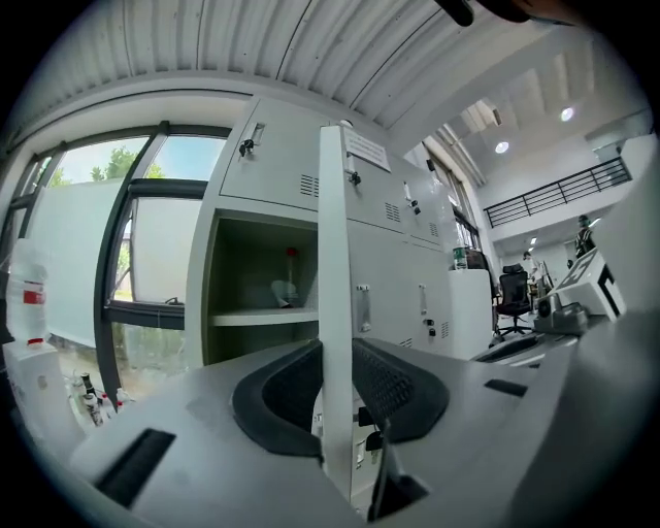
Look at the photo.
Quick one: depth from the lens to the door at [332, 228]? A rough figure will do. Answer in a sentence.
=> The camera is separated from the door at [332, 228] by 0.11 m.
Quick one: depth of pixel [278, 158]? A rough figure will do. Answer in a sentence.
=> The camera is separated from pixel [278, 158] by 0.34 m.
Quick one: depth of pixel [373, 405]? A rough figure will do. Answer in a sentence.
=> The camera is separated from pixel [373, 405] by 0.07 m.
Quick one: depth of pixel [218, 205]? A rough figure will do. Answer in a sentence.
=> The camera is separated from pixel [218, 205] by 0.26 m.
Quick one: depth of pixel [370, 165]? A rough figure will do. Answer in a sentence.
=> The camera is separated from pixel [370, 165] by 0.51 m.
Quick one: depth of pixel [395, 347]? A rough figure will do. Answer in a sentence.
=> The camera is separated from pixel [395, 347] by 0.08 m.
